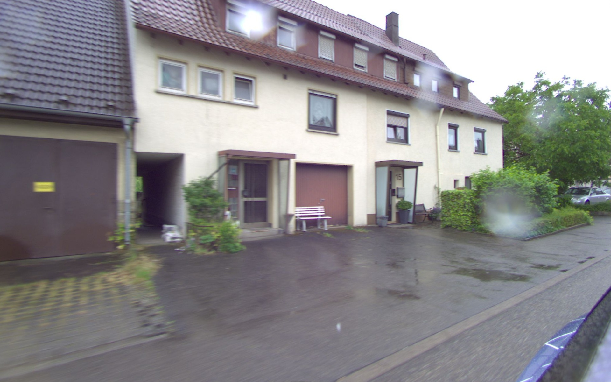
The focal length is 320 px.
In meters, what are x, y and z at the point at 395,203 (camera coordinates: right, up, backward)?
(3.83, -0.62, -12.90)

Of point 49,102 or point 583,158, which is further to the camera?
point 583,158

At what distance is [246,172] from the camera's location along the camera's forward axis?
31.6ft

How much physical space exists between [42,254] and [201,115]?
4787 millimetres

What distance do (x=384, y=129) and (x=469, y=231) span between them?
4.78m

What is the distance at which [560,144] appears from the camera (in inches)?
742

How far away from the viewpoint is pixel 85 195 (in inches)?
288

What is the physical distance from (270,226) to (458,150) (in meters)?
10.5

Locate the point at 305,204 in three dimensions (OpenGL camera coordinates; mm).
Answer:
(159, -562, -10834)

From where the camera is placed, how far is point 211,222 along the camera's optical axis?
8.71 meters

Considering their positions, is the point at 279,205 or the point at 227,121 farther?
the point at 279,205

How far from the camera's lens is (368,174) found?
12.1 m

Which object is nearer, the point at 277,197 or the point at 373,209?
the point at 277,197

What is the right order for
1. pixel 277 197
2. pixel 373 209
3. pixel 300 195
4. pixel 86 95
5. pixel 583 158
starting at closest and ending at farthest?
1. pixel 86 95
2. pixel 277 197
3. pixel 300 195
4. pixel 373 209
5. pixel 583 158

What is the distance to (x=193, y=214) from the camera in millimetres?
8074

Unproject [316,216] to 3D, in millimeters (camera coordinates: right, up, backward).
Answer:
(526, -966, -10986)

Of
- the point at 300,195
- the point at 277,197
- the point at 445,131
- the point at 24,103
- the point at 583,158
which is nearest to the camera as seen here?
the point at 24,103

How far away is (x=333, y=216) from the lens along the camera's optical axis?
11425 mm

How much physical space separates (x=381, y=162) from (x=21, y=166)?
34.3 feet

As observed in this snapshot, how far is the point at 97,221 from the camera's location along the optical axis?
7.43m

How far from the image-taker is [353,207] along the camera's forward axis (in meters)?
11.6

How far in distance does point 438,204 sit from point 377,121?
4.88m

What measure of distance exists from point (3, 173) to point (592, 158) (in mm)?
25715
